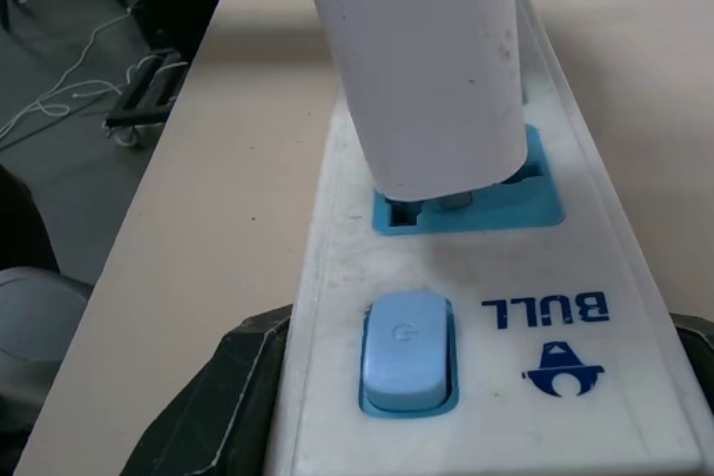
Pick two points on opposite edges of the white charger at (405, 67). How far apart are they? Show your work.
True span ≈ 2.5 cm
Edges: (339, 72), (518, 59)
Apparent span = √((518 - 339)² + (72 - 59)²) = 179 px
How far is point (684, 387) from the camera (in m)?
0.066
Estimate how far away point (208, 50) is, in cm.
25.5
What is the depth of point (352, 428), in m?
0.065
